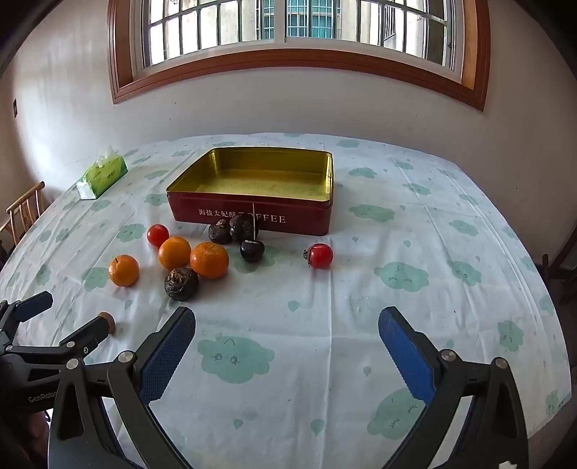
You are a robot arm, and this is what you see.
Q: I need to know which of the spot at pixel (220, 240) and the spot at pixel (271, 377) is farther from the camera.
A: spot at pixel (220, 240)
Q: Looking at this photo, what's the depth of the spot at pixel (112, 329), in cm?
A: 17.2
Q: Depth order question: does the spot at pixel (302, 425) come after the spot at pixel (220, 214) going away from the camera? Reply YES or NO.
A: NO.
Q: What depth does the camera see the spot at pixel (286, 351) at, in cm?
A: 17.7
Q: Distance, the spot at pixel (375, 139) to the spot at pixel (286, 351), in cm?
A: 74.2
